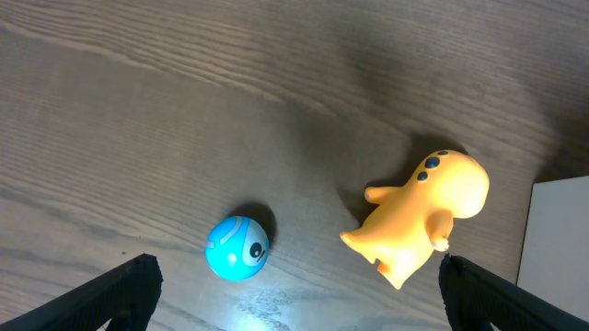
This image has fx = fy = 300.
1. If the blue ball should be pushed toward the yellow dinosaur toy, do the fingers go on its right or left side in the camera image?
left
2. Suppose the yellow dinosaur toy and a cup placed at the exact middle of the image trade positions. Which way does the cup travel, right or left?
right
